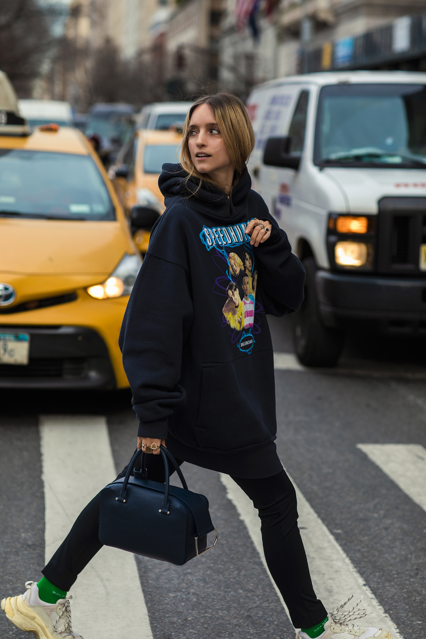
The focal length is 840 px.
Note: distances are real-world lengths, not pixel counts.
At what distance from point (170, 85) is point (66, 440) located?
108ft

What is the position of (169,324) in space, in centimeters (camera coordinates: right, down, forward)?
(-13, 1, 241)

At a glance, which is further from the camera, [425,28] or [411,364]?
[425,28]

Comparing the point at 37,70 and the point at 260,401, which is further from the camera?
the point at 37,70

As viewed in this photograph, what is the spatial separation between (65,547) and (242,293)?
38.8 inches

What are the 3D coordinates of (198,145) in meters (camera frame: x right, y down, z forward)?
(-0.04, -0.53, 2.54)

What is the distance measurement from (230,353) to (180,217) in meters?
0.43

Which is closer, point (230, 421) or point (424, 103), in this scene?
point (230, 421)

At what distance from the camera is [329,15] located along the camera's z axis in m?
37.7

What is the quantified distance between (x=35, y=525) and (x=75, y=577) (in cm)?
110

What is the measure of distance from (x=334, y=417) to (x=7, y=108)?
156 inches

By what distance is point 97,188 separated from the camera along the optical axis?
6.38 meters

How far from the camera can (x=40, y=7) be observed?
34.1m

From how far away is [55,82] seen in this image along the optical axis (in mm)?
68688

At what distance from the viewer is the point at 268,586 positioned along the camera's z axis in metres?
3.28

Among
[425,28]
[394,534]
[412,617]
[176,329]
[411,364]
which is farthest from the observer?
[425,28]

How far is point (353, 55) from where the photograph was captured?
29953mm

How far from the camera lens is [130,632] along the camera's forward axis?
9.52ft

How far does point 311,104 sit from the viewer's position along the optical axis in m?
7.21

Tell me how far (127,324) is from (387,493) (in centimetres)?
236

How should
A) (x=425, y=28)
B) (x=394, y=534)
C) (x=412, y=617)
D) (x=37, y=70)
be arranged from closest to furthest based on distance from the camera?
(x=412, y=617), (x=394, y=534), (x=425, y=28), (x=37, y=70)

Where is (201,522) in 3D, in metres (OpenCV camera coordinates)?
(-0.03, 0.59, 2.43)

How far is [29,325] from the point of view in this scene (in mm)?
5004
